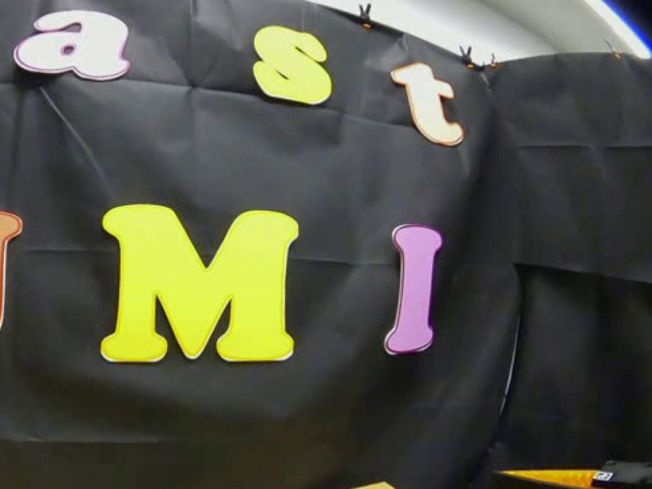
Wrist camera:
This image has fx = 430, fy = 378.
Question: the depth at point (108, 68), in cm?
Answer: 65.1

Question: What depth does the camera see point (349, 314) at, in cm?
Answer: 80.1

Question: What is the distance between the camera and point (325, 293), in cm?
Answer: 78.1

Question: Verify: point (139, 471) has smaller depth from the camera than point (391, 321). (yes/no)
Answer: yes

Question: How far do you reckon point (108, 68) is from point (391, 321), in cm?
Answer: 76.1

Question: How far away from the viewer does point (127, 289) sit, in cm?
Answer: 59.3

